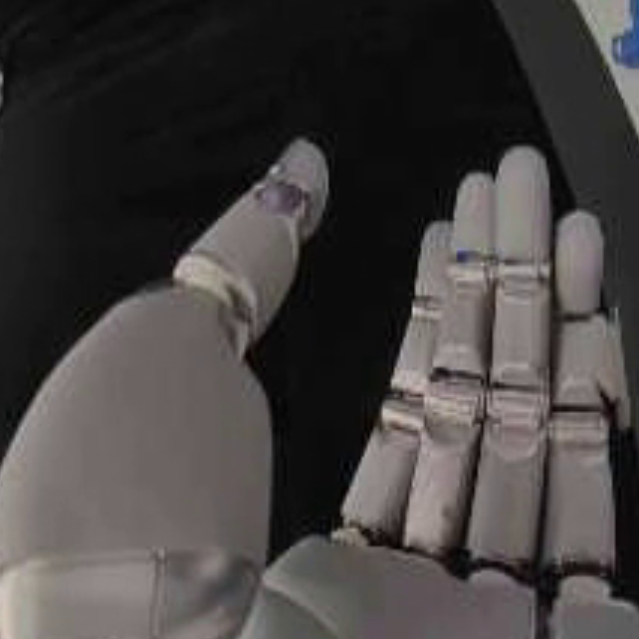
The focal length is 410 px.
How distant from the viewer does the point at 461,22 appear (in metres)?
0.69

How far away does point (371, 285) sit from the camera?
0.61 meters

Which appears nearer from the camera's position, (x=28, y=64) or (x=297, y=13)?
(x=297, y=13)

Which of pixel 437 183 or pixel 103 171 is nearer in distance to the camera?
pixel 437 183

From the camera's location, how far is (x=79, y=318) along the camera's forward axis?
0.77 m

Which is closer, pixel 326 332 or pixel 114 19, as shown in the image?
pixel 326 332

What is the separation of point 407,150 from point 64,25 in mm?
1306

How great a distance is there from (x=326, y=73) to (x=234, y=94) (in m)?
0.20

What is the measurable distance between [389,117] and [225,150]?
320mm

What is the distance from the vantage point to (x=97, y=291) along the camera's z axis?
2.521 feet

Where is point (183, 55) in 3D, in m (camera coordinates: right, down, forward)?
(-0.334, -0.519, 0.887)

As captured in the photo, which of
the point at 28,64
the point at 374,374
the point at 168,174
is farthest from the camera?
the point at 28,64

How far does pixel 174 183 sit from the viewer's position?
77.8cm

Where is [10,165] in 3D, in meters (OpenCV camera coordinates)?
(-0.974, -0.382, 1.028)

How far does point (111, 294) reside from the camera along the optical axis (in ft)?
2.46

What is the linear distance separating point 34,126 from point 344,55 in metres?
0.99

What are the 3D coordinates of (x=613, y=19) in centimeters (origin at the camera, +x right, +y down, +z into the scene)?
(18.1, -14.6, 18.4)

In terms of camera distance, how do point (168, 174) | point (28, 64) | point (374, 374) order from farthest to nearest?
point (28, 64), point (168, 174), point (374, 374)

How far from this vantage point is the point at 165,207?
767 mm

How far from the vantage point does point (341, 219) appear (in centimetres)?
65.3

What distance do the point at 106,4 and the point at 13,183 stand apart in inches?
21.70

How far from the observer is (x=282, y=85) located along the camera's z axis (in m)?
0.77

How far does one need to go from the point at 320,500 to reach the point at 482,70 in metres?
0.64
